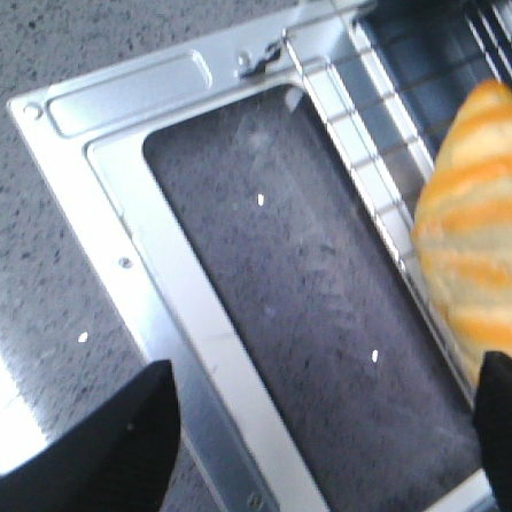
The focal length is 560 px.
### I need the distance between the fingertips and the bread.
12.6 cm

### Tell me the gap between the fingertips and the oven.
20.8 cm

